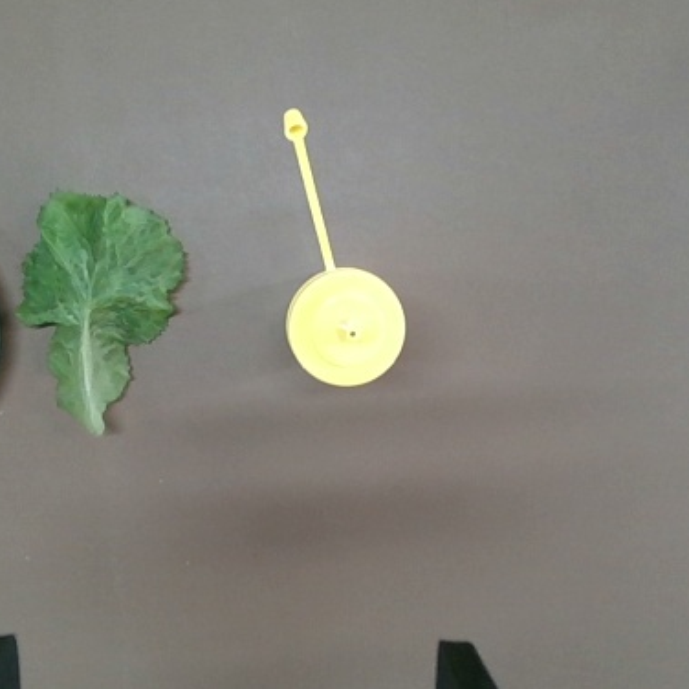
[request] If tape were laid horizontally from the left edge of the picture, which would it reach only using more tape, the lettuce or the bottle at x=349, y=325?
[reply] the bottle
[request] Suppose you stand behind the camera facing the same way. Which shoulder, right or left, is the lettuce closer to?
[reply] left
